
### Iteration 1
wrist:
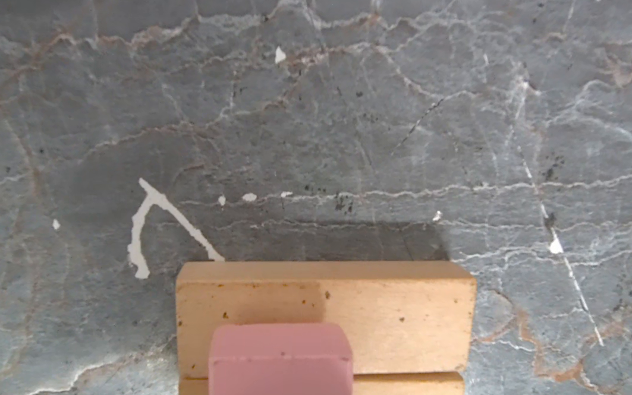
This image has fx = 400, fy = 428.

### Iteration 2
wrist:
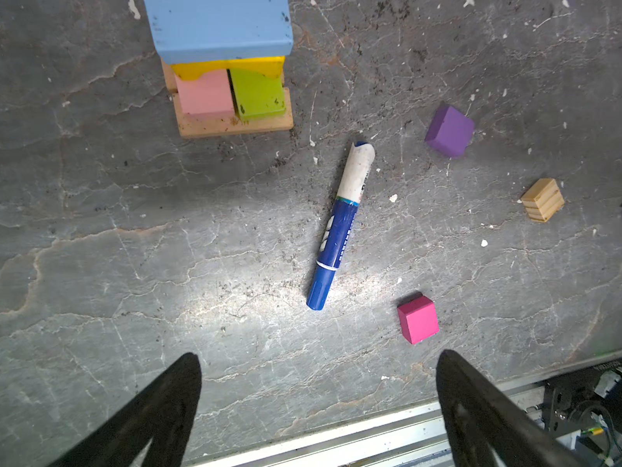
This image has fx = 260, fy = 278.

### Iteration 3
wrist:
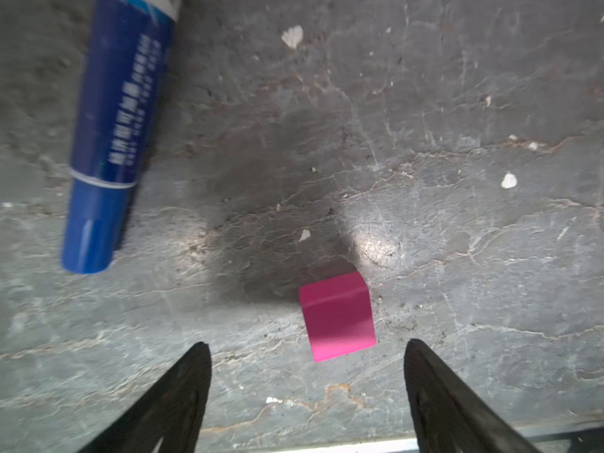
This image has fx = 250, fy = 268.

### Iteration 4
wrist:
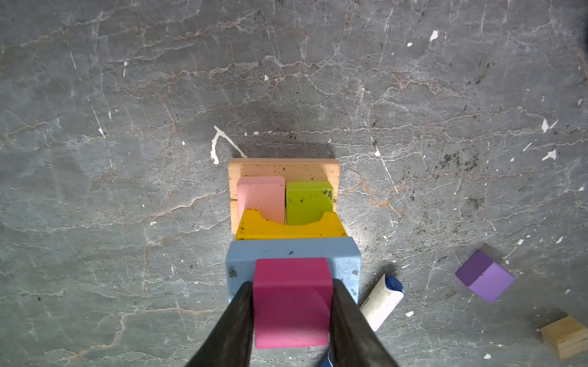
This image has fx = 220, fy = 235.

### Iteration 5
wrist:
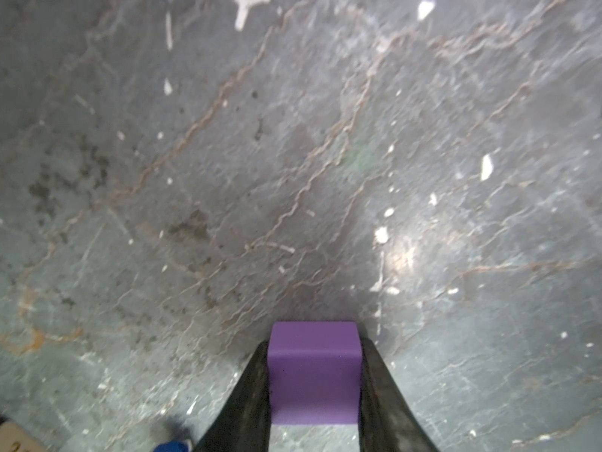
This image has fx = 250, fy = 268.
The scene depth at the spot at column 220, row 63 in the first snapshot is 3.9 inches.
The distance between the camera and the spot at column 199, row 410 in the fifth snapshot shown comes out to 4.4 inches.
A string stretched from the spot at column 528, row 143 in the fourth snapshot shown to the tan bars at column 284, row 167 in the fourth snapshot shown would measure 7.4 inches.
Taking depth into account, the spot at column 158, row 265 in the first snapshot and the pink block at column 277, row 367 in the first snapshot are 1.8 inches apart.
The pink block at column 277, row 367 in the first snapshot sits 3.1 inches from the camera.
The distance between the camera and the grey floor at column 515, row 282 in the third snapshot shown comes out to 5.3 inches.
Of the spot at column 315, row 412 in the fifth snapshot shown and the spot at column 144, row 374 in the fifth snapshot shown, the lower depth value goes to the spot at column 315, row 412 in the fifth snapshot shown.
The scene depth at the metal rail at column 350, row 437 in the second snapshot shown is 10.2 inches.
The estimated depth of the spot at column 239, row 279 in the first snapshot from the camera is 3.7 inches.
